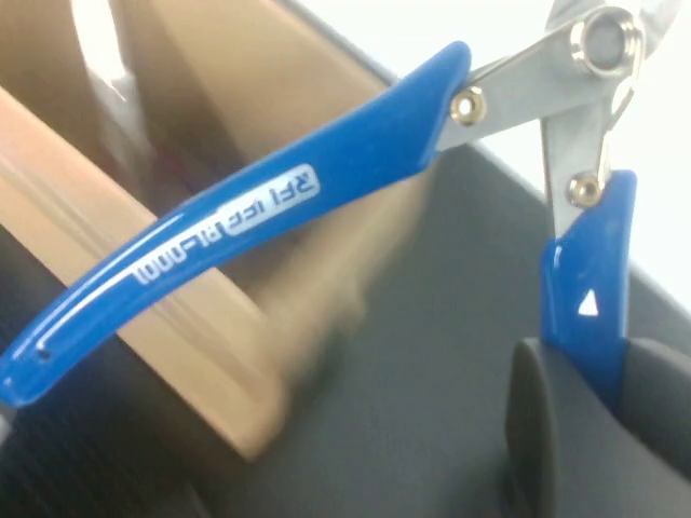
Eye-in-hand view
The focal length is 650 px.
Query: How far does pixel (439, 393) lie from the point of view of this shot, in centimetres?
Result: 41.7 cm
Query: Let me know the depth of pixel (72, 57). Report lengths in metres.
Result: 0.531 m
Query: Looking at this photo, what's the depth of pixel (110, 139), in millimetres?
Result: 482 mm
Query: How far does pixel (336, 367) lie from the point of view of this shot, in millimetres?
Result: 409 mm
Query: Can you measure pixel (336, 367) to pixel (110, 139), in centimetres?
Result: 24.0 cm
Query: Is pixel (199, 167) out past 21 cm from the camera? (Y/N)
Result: Y
